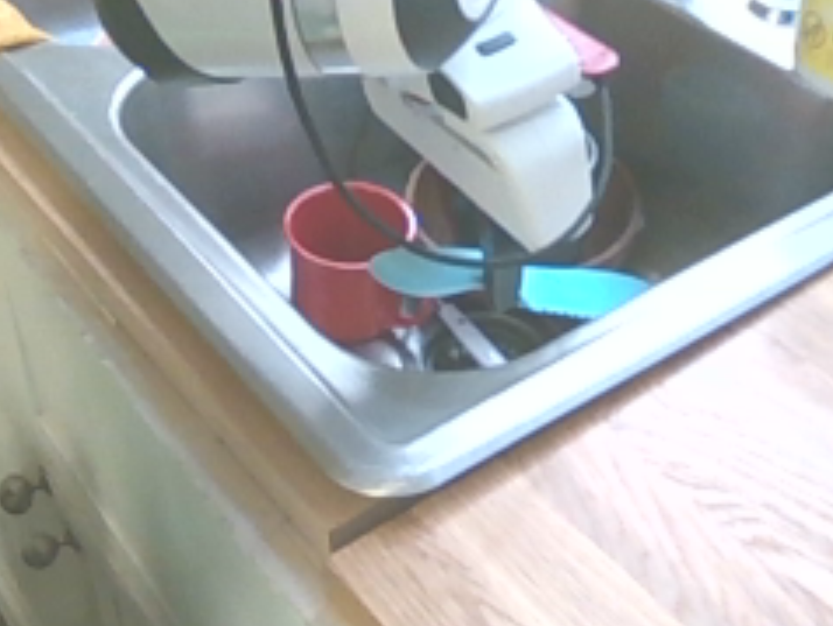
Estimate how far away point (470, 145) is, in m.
0.738
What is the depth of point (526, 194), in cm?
68.9
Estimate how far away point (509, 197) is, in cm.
71.6
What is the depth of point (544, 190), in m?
0.693
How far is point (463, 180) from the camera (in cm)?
76.3
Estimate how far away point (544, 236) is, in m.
0.704
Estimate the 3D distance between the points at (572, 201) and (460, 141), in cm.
7.6
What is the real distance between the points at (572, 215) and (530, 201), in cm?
2.9
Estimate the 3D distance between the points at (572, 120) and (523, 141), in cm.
2.9
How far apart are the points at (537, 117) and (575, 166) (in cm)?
3.2
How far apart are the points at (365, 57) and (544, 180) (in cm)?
13.4
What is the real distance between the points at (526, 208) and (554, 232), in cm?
2.3
